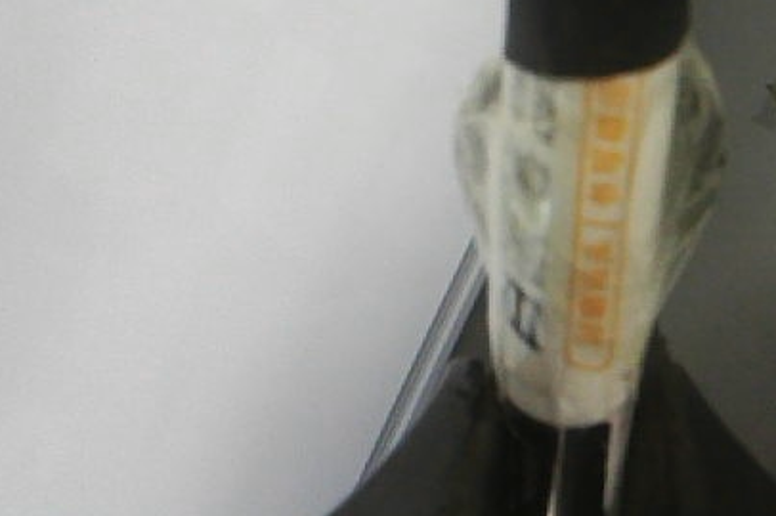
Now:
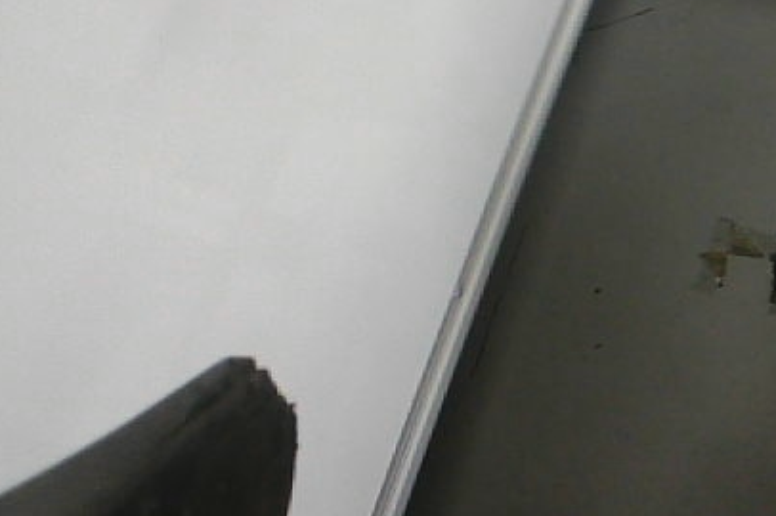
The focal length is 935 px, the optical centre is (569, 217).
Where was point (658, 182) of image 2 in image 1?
[734, 1]
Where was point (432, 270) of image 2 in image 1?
hidden
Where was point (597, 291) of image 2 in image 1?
hidden
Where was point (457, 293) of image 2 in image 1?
hidden
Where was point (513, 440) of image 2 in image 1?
hidden
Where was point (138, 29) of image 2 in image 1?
out of view
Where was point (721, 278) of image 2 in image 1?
out of view
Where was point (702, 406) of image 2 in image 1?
[745, 241]
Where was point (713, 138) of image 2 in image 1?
out of view
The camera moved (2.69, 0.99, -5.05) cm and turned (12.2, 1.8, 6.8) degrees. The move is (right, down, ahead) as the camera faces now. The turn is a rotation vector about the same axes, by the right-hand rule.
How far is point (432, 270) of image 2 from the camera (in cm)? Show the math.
In image 1: hidden, so can't triangulate
Estimated depth ≈ 46.1 cm
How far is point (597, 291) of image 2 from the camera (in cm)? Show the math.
In image 1: hidden, so can't triangulate
Estimated depth ≈ 114.4 cm
